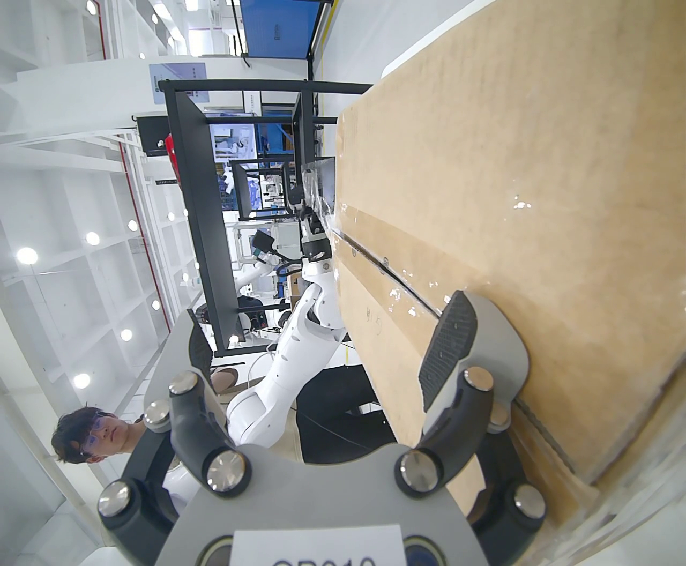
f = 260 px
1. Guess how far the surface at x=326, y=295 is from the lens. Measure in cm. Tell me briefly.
Estimated at 47.8 centimeters.
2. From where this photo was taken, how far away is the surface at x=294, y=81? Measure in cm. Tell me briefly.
Around 63.2 centimeters.
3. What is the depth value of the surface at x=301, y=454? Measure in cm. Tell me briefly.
It's 86.9 centimeters away.
